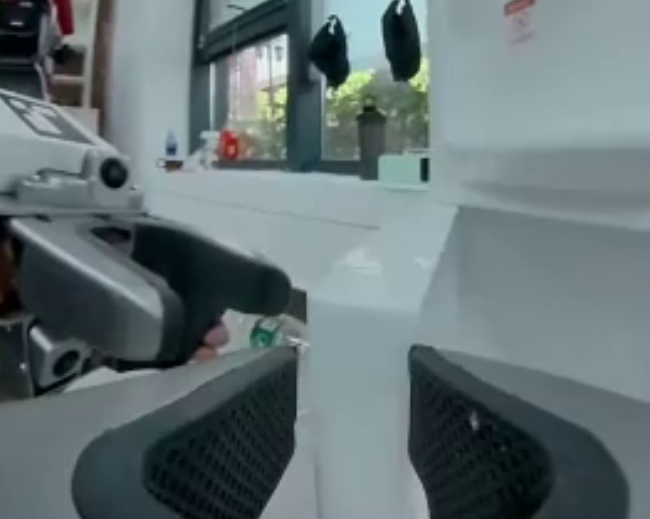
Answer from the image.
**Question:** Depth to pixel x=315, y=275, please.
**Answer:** 96.5 centimeters

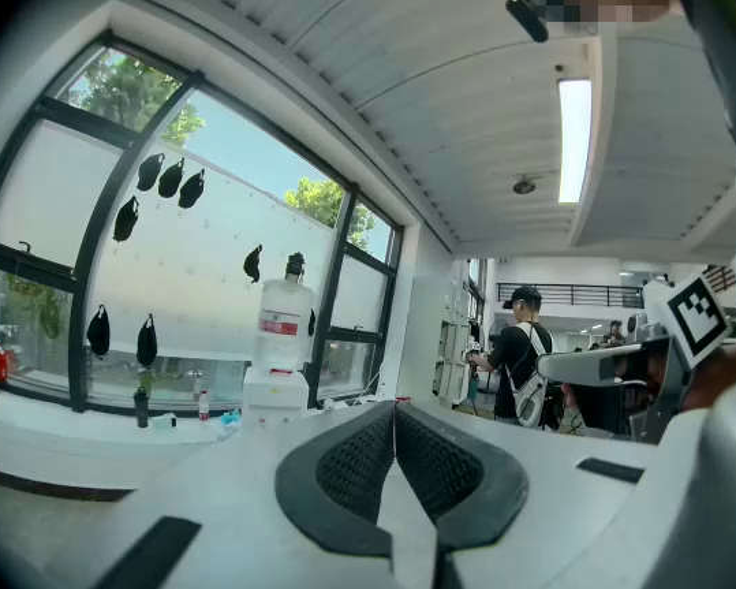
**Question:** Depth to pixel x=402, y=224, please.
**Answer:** 269.7 centimeters

